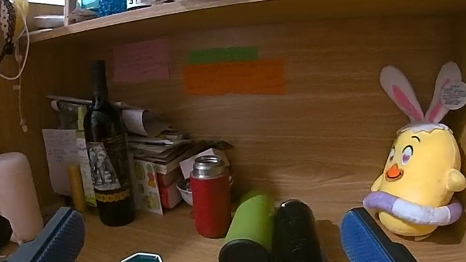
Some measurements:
**What would you say the width of the black bottle is?**
approx. 68mm

**Which is the more faraway one, the green cup or the black bottle?**
the black bottle

